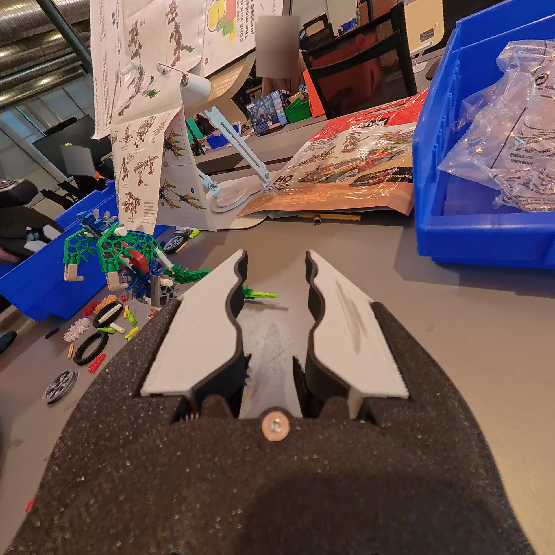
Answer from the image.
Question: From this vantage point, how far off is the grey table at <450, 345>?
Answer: 14.8 centimeters

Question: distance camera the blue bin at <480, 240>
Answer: 14.0 centimeters

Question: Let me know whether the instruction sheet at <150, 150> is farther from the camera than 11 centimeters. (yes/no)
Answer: yes

